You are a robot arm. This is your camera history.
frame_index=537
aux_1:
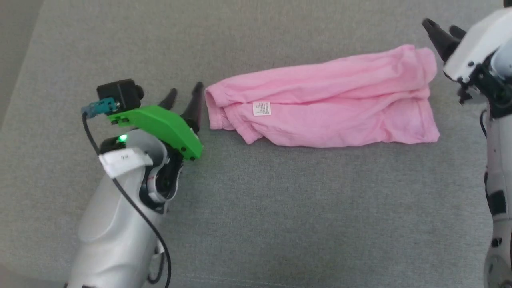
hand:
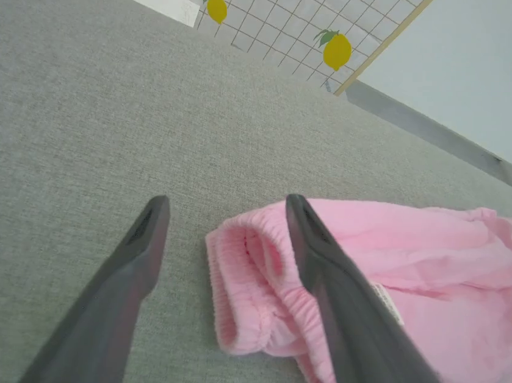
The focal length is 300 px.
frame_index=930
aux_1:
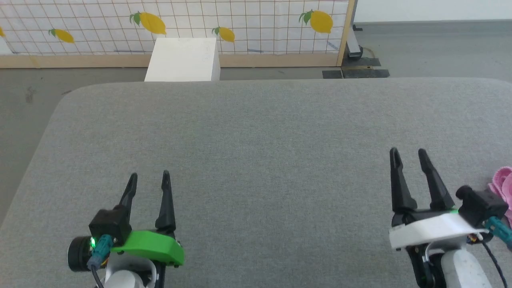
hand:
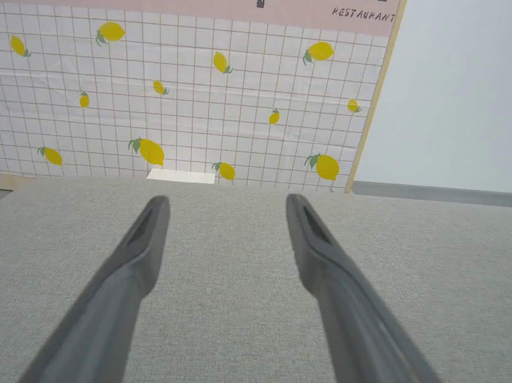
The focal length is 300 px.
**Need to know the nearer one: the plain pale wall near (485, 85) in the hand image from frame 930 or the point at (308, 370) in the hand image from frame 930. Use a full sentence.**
Depth-wise, of the plain pale wall near (485, 85) in the hand image from frame 930 and the point at (308, 370) in the hand image from frame 930, the nearer is the point at (308, 370) in the hand image from frame 930.

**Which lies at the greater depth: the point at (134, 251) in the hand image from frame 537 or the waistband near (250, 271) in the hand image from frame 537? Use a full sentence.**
From the camera's viewpoint, the farther of the point at (134, 251) in the hand image from frame 537 and the waistband near (250, 271) in the hand image from frame 537 is the waistband near (250, 271) in the hand image from frame 537.

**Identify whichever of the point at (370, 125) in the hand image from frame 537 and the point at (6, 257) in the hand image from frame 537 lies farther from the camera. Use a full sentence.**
Between the point at (370, 125) in the hand image from frame 537 and the point at (6, 257) in the hand image from frame 537, the object deeper in the scene is the point at (370, 125) in the hand image from frame 537.

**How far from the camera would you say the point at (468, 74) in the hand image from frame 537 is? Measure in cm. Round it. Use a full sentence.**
The point at (468, 74) in the hand image from frame 537 lies at roughly 105cm from the camera.

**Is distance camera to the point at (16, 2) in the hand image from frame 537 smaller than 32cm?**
Yep

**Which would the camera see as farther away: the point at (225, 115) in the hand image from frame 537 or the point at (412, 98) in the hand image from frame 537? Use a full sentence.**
Out of the point at (225, 115) in the hand image from frame 537 and the point at (412, 98) in the hand image from frame 537, the one further from the camera is the point at (412, 98) in the hand image from frame 537.

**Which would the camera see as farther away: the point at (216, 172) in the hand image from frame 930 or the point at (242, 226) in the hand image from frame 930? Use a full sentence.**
Given the point at (216, 172) in the hand image from frame 930 and the point at (242, 226) in the hand image from frame 930, the farther one from the lens is the point at (216, 172) in the hand image from frame 930.

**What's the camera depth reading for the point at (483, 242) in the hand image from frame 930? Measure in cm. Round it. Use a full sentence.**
The camera sees the point at (483, 242) in the hand image from frame 930 at a depth of 42cm.

